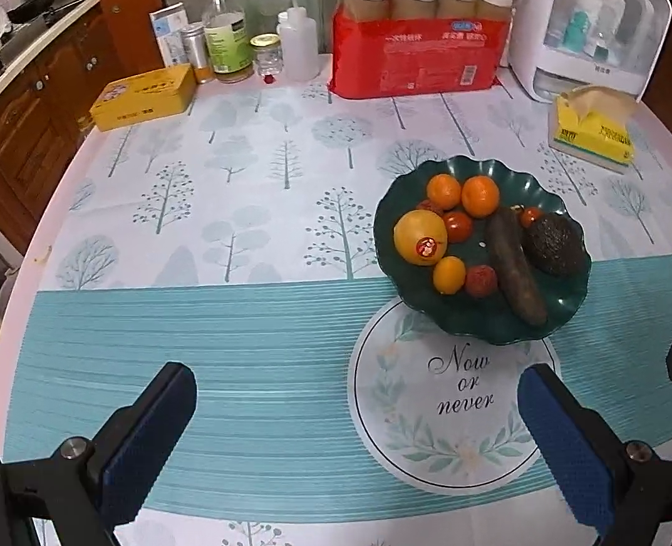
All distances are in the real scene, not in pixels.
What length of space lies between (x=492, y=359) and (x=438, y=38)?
441 millimetres

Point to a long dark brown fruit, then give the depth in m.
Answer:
(515, 266), 0.343 m

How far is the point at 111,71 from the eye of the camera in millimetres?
1620

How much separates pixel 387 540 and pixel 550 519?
14.4cm

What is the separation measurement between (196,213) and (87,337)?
7.83 inches

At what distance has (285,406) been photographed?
32.2 centimetres

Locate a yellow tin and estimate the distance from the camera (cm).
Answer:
[145, 103], 54.6 cm

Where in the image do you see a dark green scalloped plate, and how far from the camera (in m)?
(562, 310), 0.331 m

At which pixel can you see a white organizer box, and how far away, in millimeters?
(593, 22), 457 millimeters

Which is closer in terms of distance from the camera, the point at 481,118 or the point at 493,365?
the point at 493,365

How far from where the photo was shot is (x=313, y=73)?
1.985ft

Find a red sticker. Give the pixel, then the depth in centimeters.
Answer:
[428,249], 35.5 centimeters

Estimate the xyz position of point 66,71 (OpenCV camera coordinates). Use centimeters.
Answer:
(-123.1, -88.5, 123.8)

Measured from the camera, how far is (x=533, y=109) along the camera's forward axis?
0.552 meters

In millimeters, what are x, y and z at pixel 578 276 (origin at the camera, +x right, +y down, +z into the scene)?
(251, 6, 344)

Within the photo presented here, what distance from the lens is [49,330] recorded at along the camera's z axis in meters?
0.364

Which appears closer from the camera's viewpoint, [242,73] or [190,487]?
[190,487]

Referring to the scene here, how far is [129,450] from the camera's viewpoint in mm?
73

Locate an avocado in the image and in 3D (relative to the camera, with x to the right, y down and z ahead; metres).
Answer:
(555, 244), at (0.220, -0.027, 0.341)

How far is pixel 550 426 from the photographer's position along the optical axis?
8.5 centimetres

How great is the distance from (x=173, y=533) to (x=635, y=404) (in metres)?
0.457

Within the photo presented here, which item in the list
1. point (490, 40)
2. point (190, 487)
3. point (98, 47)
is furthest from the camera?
point (98, 47)

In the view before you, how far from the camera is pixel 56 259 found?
420mm
